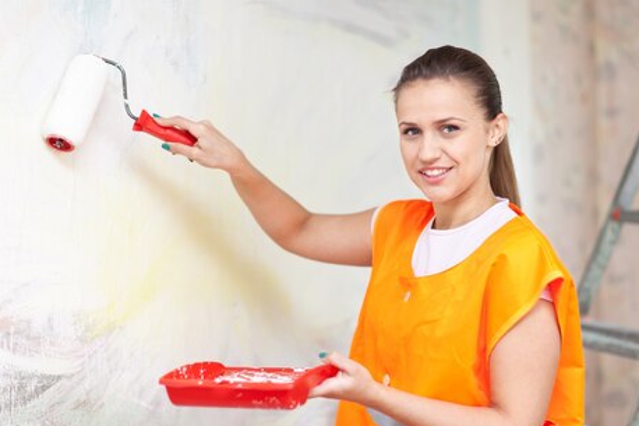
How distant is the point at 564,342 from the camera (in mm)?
1486

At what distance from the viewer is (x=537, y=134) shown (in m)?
2.64

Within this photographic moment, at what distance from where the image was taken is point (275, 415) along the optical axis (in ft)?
6.24

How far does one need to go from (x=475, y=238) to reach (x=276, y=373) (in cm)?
40

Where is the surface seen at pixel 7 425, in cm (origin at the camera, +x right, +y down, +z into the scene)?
(-47, 32, 142)

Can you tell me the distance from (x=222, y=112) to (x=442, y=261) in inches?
20.3

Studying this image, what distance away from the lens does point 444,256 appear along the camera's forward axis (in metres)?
1.55

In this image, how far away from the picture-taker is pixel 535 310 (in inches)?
55.4

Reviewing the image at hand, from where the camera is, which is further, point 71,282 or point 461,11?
point 461,11

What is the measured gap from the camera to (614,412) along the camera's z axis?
2845 mm

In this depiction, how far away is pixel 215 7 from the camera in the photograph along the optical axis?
1.74m

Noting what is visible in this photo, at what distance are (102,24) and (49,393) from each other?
1.96 feet

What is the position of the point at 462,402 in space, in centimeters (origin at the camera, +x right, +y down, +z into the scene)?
(22, 29, 144)

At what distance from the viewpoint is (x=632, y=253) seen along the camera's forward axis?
282 cm

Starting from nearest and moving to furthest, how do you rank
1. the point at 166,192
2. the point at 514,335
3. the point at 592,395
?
the point at 514,335
the point at 166,192
the point at 592,395

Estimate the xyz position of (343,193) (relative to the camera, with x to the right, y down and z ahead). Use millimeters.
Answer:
(53, -42, 2056)

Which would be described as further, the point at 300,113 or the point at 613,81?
the point at 613,81

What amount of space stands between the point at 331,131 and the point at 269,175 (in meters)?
0.21

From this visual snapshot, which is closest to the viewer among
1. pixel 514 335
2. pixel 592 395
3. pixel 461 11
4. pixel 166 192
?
pixel 514 335

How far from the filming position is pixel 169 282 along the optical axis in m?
1.67

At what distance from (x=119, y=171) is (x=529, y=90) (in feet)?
4.55

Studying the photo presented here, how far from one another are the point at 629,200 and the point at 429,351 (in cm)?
99

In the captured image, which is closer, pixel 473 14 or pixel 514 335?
pixel 514 335
